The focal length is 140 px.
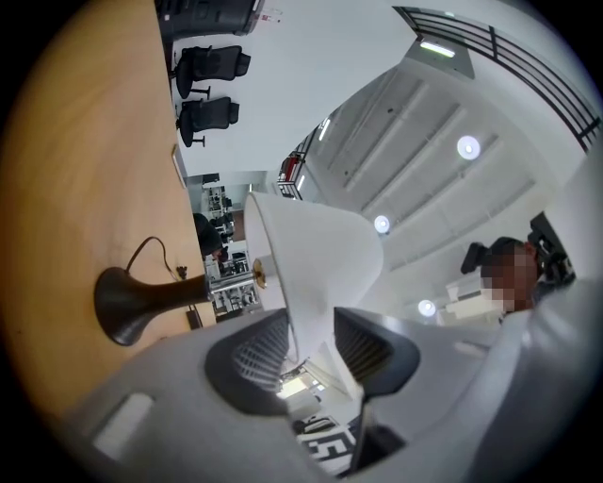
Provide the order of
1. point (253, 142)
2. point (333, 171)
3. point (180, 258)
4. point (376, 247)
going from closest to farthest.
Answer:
point (376, 247) < point (180, 258) < point (253, 142) < point (333, 171)

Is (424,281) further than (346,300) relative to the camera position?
Yes

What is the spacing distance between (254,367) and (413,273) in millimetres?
4685

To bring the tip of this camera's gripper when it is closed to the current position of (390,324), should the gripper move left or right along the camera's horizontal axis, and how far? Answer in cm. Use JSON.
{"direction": "right", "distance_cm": 4.0}

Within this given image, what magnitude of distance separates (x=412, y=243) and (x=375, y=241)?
170.83 inches

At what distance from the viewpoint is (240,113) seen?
1637 millimetres

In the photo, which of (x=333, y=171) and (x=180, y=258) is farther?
(x=333, y=171)

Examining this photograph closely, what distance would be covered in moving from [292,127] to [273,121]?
398 millimetres

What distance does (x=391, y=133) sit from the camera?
3190mm

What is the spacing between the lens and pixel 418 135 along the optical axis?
2.60 meters

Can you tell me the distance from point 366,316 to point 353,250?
0.07 m

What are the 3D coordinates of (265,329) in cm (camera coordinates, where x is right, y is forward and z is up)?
(-2.4, 7.3, -5.3)

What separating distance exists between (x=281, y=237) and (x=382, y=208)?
4718 millimetres

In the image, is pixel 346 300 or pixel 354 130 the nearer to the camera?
pixel 346 300

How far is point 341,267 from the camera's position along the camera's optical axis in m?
0.12

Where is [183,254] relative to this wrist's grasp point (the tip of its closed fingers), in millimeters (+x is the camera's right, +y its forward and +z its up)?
(-388, 245, 8)

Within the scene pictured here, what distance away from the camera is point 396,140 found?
3.16 m

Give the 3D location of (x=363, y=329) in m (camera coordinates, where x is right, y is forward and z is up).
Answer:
(0.033, 0.070, -0.052)

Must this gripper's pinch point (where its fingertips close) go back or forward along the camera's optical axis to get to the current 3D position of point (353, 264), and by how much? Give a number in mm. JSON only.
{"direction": "forward", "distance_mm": 24}

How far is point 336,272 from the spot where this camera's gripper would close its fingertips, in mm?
33

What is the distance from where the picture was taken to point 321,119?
87.77 inches

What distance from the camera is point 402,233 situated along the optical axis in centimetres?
362.7

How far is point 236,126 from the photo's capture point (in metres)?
1.81

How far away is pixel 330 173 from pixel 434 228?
173.46 inches

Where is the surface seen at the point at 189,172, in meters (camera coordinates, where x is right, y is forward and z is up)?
(-2.319, 2.193, 1.342)

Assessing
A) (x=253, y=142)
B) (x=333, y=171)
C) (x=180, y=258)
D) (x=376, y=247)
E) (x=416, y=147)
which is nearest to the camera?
(x=376, y=247)

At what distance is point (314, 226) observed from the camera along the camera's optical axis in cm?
12.7
